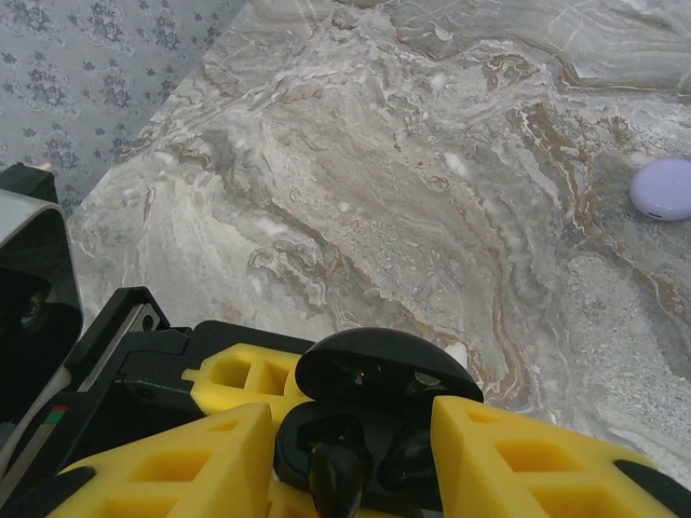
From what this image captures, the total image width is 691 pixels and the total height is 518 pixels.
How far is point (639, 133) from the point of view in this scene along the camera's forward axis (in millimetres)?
350

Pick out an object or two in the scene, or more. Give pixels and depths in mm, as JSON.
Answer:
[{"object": "pale lavender round case", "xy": [664, 190], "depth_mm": 307}, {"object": "marble table", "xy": [379, 162], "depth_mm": 429}, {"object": "black charging case", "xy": [373, 431], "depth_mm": 103}]

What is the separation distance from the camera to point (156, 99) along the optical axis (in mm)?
650

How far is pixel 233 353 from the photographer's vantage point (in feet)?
0.396

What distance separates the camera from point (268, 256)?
42.6 centimetres

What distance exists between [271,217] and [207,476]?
15.61 inches

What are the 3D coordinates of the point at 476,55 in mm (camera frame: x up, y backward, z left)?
(216, -444, -137)

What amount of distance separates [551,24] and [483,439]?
487 millimetres

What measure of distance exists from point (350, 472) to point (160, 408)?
2.40 inches

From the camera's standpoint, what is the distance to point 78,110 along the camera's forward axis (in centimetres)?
57.2

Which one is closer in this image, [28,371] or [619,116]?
[28,371]

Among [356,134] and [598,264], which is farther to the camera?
[356,134]

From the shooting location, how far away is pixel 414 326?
347 millimetres

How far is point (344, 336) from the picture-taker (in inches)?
4.24

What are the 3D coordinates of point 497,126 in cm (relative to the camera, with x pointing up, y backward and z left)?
(12.6, -39.9, -14.3)

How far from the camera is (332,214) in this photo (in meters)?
0.422

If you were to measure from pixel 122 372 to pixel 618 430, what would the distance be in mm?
299

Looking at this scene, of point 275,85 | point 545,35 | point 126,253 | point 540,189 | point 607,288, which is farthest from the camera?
point 275,85
